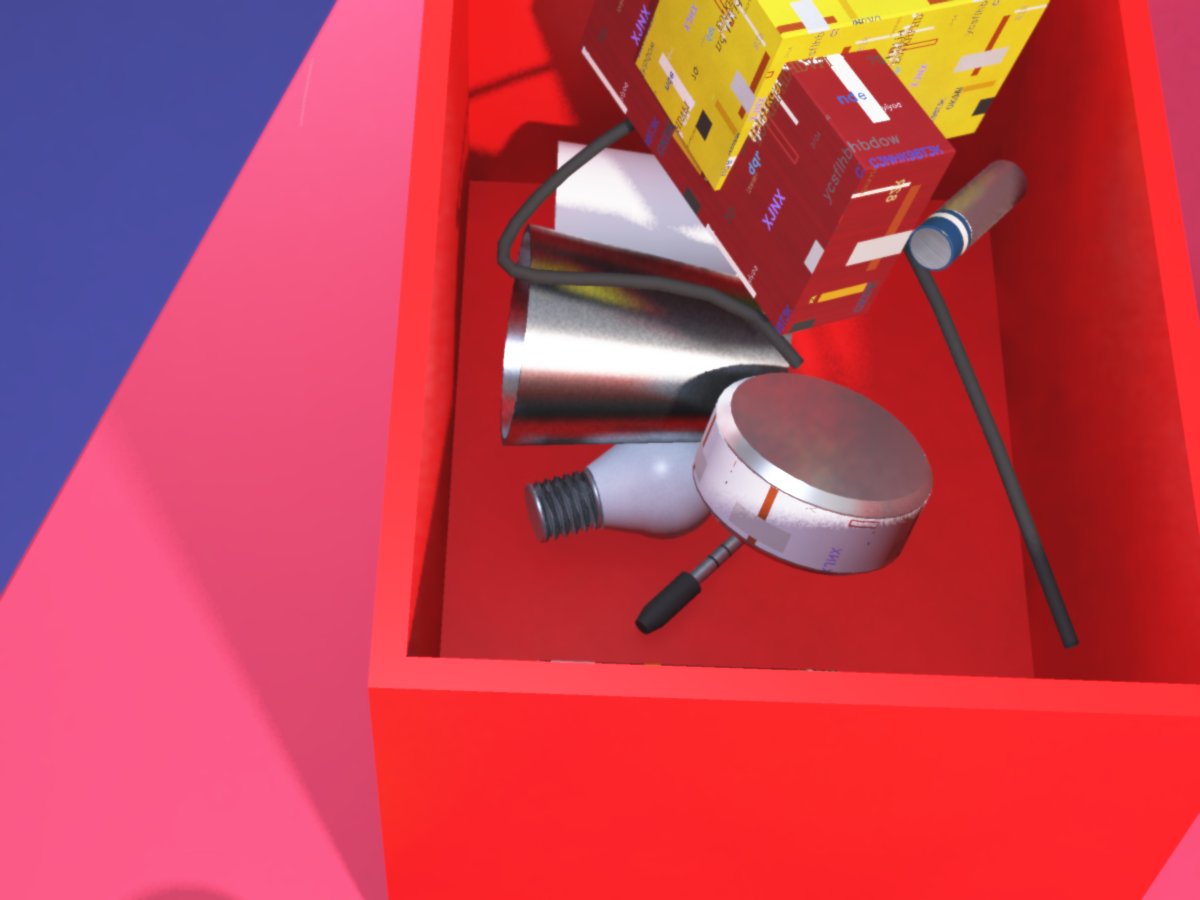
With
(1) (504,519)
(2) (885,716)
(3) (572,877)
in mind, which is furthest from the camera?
(1) (504,519)

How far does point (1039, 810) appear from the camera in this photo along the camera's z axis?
70.5 cm

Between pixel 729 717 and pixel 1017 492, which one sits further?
pixel 1017 492

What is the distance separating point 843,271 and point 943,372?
8.05 inches

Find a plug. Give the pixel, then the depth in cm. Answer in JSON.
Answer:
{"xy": [683, 589], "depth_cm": 89.9}

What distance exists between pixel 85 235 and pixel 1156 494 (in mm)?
1376

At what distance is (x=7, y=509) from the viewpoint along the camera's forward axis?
1783 millimetres

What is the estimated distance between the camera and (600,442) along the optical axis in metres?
0.87

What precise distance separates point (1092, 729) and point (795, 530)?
6.44 inches

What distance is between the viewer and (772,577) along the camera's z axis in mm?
916

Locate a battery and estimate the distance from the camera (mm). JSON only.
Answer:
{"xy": [967, 215], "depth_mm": 826}

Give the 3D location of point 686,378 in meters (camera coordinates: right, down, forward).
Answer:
(0.033, -0.027, 0.846)

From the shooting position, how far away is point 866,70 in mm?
770

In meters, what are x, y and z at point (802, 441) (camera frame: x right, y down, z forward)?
(0.073, -0.003, 0.807)

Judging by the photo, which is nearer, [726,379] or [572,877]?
[572,877]

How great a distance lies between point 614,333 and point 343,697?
0.18m

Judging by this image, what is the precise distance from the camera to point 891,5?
77.1 cm

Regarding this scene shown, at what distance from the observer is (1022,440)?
93.5cm

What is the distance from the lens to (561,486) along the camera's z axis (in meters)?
0.89
